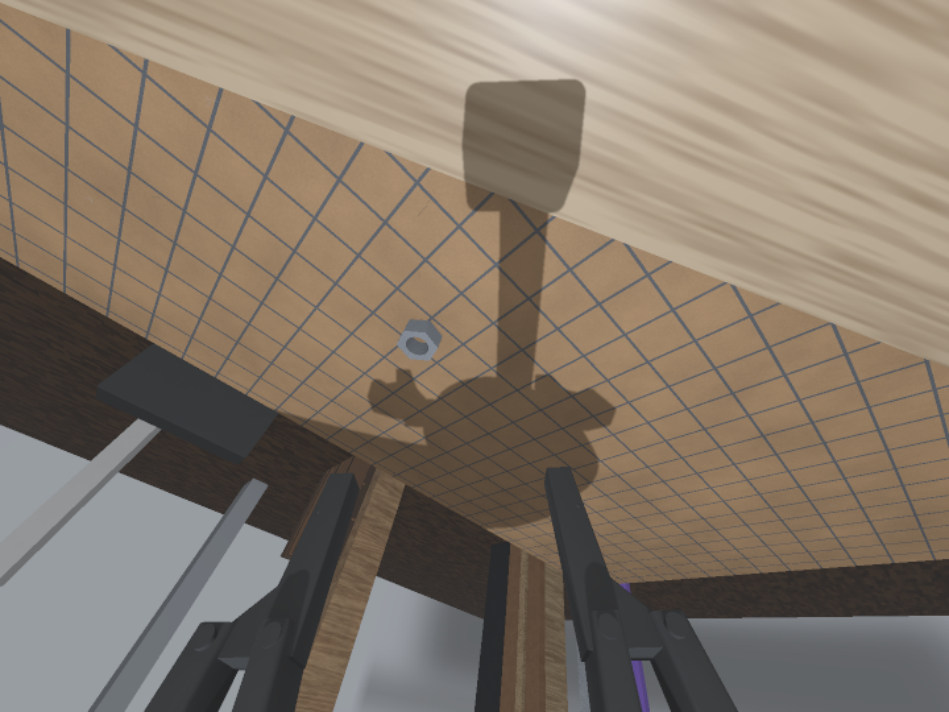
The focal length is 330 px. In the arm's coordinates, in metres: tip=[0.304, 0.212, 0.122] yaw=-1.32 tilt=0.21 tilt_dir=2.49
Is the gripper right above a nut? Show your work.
Nut: at (415, 346)
Going straight down, the gripper lands at: (482, 334)
Error right in the image ≈ -0.035 m
Error up in the image ≈ -0.008 m
Image right, in the arm's axes = (cos(yaw), sin(yaw)) = (cos(-1.32), sin(-1.32)) = (0.248, -0.969)
Image up, in the arm's axes = (-sin(yaw), cos(yaw)) = (0.969, 0.248)
Move = error right × image right + error up × image up = -0.035 × (0.248, -0.969) + (-0.008) × (0.969, 0.248) = (-0.016, 0.032) m
Goal = tip + move = (0.304, 0.212) + (-0.016, 0.032) = (0.288, 0.244) m
Length of the move = √((-0.016)² + 0.032²) = 0.036 m
Lined up (within 0.02 m)? 0.036 ≥ 0.02, so no
